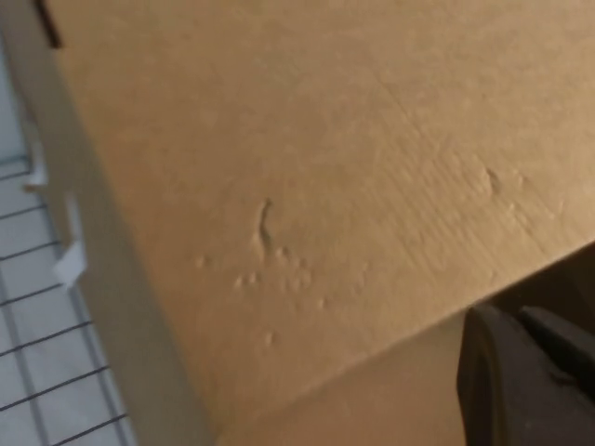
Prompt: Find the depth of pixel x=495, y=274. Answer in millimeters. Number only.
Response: 195

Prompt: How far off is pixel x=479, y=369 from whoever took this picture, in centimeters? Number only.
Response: 10.3

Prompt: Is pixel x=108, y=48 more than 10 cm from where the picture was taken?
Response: yep

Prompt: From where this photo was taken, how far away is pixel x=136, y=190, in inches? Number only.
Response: 7.3

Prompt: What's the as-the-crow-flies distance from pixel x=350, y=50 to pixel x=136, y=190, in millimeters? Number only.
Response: 113

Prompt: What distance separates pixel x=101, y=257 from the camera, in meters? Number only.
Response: 0.254

